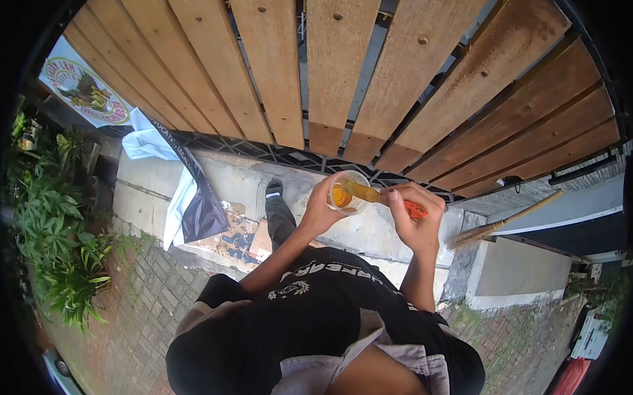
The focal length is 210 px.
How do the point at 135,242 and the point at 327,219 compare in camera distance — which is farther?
the point at 135,242

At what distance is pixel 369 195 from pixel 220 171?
4.507 feet

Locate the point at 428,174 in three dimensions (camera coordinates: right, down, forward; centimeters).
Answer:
(56.3, -11.6, 93.9)

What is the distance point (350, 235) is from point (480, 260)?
4.233 feet

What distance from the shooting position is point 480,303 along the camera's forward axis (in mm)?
1373

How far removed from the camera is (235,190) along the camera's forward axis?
1.423 m

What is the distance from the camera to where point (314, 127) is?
30.90 inches

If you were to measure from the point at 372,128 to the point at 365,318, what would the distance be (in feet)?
2.069

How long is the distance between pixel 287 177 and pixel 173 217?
976 millimetres

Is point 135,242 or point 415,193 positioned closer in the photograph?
point 415,193

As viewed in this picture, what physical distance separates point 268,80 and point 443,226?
151.9 centimetres

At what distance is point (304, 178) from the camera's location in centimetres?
143.0

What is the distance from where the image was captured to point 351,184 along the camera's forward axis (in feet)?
1.155

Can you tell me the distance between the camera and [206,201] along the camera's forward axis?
139.1 cm

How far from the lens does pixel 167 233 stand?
1.355 metres

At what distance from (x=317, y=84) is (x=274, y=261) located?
0.468 meters

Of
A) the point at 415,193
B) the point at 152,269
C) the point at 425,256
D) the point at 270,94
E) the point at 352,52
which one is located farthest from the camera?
the point at 152,269

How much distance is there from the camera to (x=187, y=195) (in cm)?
138.6

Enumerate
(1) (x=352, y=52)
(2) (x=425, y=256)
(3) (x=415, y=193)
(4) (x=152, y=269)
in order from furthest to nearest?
(4) (x=152, y=269), (1) (x=352, y=52), (2) (x=425, y=256), (3) (x=415, y=193)

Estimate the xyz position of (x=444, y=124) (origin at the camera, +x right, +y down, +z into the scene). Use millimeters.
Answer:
(390, -228, 523)

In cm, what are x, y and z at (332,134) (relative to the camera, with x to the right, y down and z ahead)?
(6.3, -25.8, 82.6)

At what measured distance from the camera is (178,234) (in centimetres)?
139.2

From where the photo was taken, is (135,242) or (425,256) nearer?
(425,256)
